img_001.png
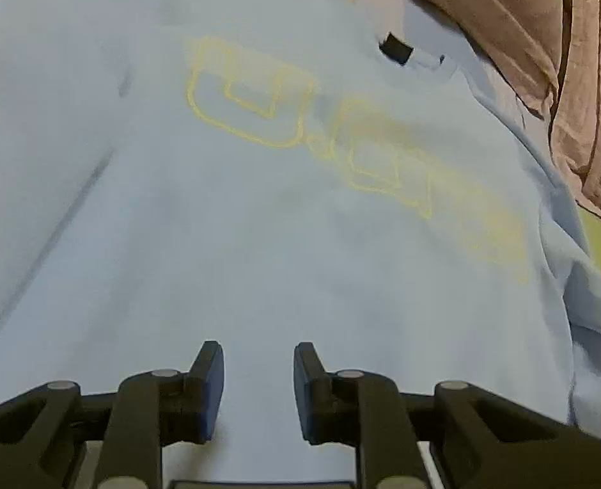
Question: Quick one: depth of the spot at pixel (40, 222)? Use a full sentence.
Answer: Seen from the camera, the spot at pixel (40, 222) lies at a depth of 216 mm.

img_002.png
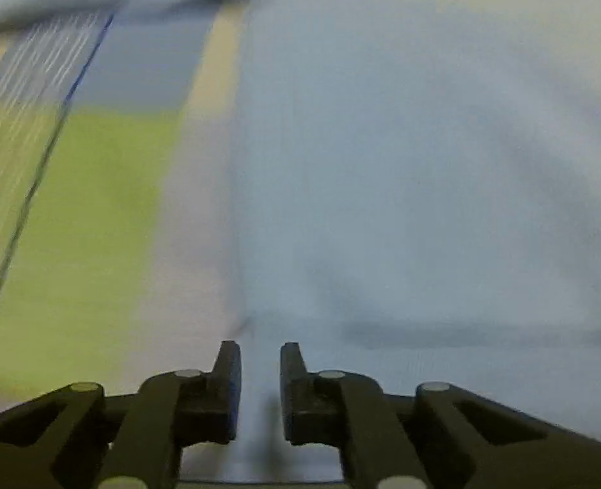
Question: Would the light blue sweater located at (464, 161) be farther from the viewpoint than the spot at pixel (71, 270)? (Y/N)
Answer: Y

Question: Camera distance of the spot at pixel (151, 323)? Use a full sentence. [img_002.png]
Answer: The distance between the lens and the spot at pixel (151, 323) is 215 mm.

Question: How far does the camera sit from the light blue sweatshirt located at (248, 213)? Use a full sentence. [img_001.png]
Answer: The distance from the camera to the light blue sweatshirt located at (248, 213) is 287 mm.

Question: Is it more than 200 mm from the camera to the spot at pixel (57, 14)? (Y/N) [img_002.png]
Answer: Y

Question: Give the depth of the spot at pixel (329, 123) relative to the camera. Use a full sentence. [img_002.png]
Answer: The estimated depth of the spot at pixel (329, 123) from the camera is 269 mm.

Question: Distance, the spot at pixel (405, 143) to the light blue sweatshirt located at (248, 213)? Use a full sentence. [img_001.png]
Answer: The straight-line distance between the spot at pixel (405, 143) and the light blue sweatshirt located at (248, 213) is 195 mm.

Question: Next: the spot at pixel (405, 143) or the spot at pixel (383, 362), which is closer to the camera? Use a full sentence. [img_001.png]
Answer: Between the spot at pixel (405, 143) and the spot at pixel (383, 362), the one that comes first in depth is the spot at pixel (383, 362).

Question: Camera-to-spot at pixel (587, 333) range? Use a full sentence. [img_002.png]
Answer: The spot at pixel (587, 333) is at a depth of 226 mm.

